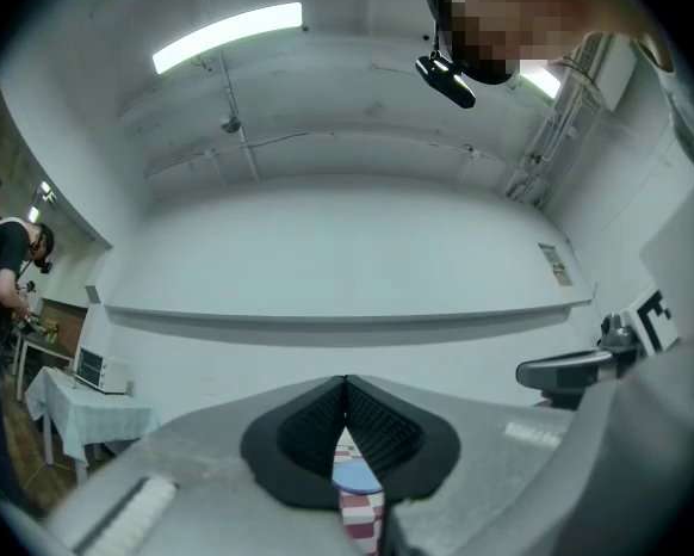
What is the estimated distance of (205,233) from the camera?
1.355 m

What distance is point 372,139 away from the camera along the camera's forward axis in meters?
1.529

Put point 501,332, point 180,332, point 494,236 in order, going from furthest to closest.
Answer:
point 494,236 → point 501,332 → point 180,332

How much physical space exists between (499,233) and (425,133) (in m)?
1.267

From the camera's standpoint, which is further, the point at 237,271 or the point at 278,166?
the point at 278,166

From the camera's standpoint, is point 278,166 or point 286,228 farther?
point 278,166

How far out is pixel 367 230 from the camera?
1378mm

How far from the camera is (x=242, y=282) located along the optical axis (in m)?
1.104

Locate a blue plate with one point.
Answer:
(357, 477)

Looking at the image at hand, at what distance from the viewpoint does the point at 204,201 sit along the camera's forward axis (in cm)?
162.9

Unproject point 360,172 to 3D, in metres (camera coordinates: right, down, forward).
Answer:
(0.161, -1.178, 1.844)

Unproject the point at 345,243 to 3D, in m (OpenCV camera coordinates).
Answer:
(-0.012, -0.248, 1.296)

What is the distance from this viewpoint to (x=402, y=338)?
1.114 meters

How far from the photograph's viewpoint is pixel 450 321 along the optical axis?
1.180m

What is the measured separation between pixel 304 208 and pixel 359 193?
549mm

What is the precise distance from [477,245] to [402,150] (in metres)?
1.199

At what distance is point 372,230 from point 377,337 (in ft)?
2.604

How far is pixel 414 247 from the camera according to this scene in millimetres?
1304
